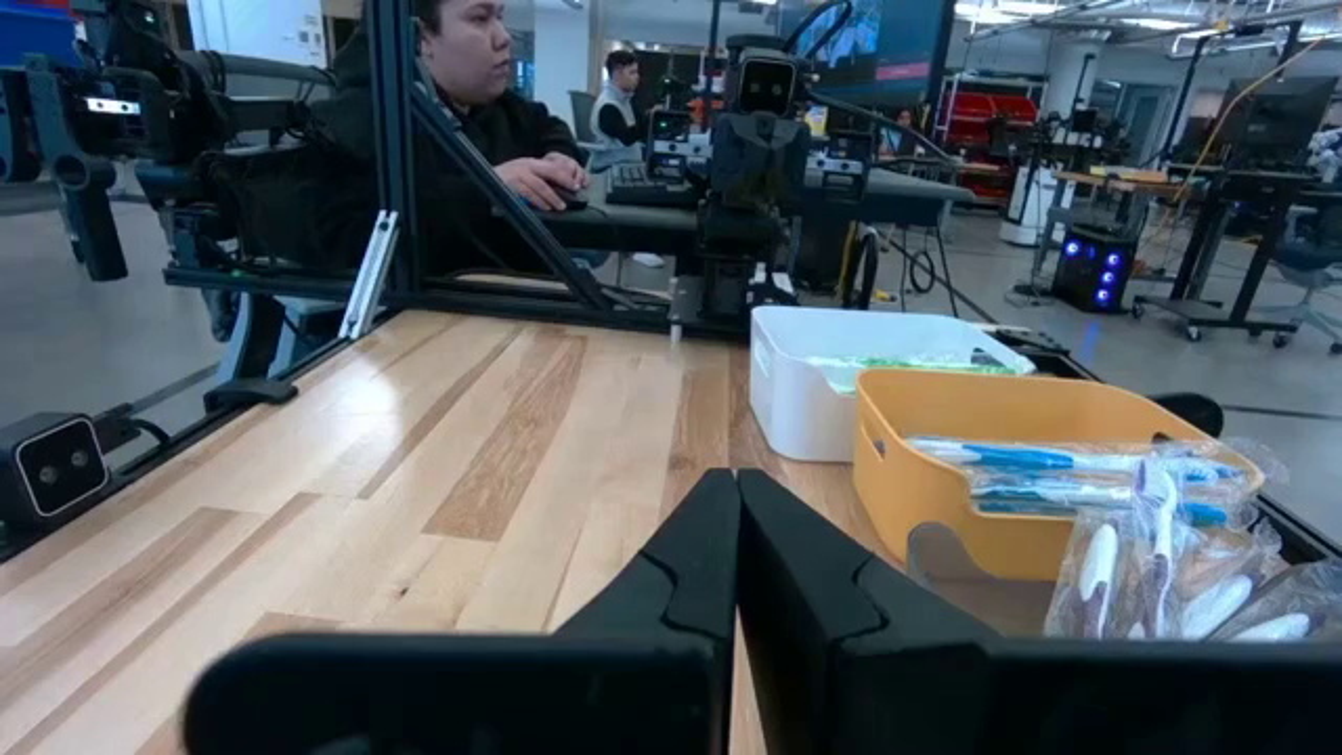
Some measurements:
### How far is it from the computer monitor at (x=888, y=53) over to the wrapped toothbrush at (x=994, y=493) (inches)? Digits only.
31.5

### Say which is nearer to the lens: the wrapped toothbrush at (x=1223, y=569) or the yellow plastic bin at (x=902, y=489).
wrapped toothbrush

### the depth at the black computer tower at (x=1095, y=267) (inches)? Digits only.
178.1

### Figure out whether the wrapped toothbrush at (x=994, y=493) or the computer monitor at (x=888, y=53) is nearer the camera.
wrapped toothbrush

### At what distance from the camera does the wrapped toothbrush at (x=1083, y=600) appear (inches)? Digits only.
11.0

